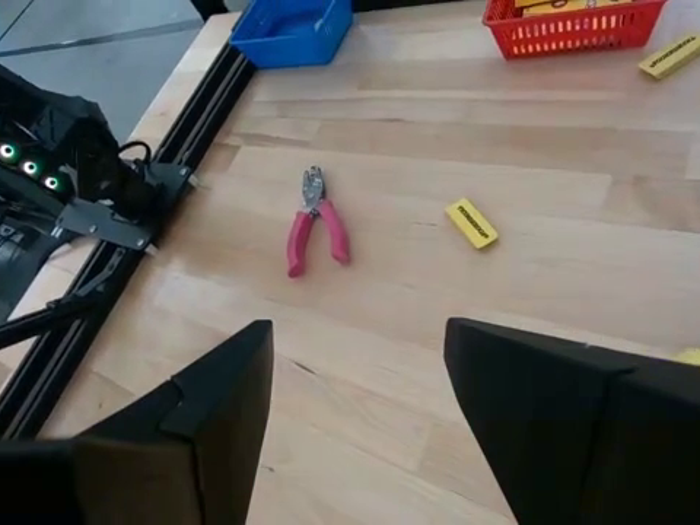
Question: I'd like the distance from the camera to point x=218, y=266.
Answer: Approx. 52.7 centimeters

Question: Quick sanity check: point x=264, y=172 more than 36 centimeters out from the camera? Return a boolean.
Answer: True

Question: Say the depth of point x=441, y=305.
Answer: Approx. 40.7 centimeters

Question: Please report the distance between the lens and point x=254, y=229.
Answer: Approx. 53.4 centimeters

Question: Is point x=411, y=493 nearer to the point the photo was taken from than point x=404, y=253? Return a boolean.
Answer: True

